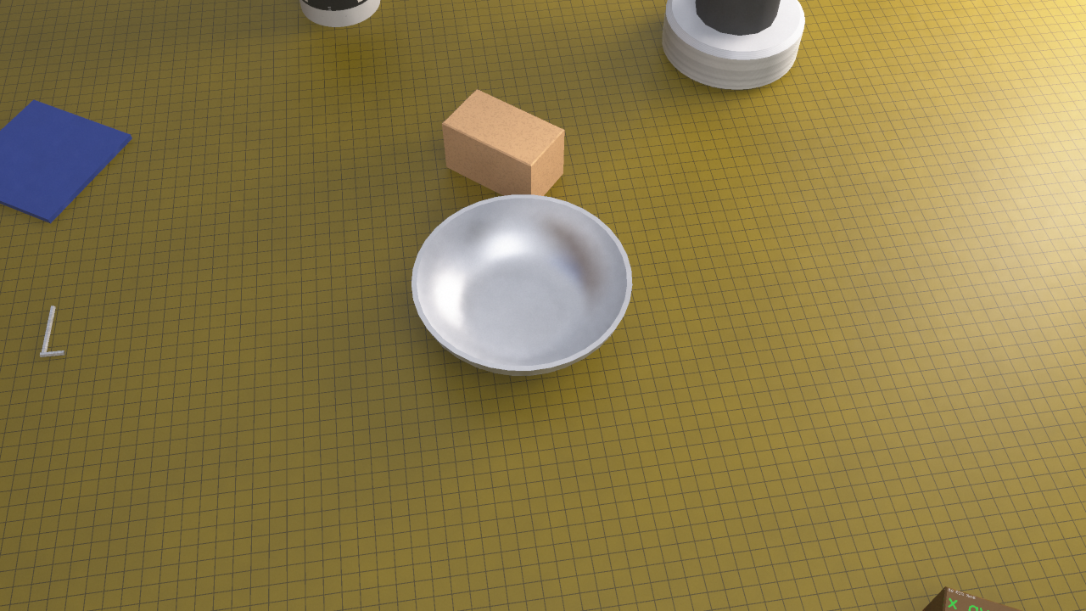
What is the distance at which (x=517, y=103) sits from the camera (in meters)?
0.70

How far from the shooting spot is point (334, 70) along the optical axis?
722 mm

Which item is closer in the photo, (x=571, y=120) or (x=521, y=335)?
(x=521, y=335)

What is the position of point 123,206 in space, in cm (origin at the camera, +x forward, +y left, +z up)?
(64.6, 27.3, 6.4)

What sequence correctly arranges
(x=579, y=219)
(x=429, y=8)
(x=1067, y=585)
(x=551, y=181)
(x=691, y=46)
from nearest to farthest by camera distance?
(x=1067, y=585), (x=579, y=219), (x=551, y=181), (x=691, y=46), (x=429, y=8)

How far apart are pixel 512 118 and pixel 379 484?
0.25 meters

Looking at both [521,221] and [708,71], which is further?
[708,71]

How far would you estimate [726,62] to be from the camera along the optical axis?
2.258ft

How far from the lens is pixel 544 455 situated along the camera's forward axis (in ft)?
1.78

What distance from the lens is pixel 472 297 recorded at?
0.60 metres

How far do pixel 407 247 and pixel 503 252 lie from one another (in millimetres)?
63

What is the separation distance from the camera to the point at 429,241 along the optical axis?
0.58 metres

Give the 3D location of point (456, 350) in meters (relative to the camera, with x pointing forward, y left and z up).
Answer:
(0.540, 0.047, -0.024)

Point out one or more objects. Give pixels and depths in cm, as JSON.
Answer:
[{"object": "box", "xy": [503, 147], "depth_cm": 62.1}, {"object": "hex key", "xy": [47, 336], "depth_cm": 58.4}]

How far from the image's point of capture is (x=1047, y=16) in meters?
0.76

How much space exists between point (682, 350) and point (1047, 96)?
35.4 centimetres

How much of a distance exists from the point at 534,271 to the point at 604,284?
4.7 centimetres

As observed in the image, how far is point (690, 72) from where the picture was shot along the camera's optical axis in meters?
0.71
